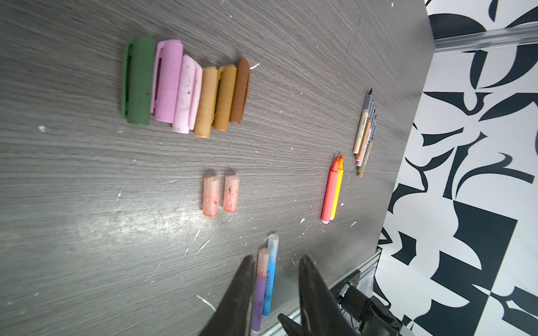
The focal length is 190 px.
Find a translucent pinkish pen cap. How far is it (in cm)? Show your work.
Position in the image: (232, 180)
Opposite edges: (229, 212), (232, 175)
Size in pixels = sqrt((232 - 229)^2 + (212 - 175)^2) = 37 px
True size ≈ 3.8 cm
Distance from the camera = focal length * true size / size in pixels = 190 * 3.8 / 37 = 19.5 cm
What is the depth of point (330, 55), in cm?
27.6
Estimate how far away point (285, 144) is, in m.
0.26
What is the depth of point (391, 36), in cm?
39.5
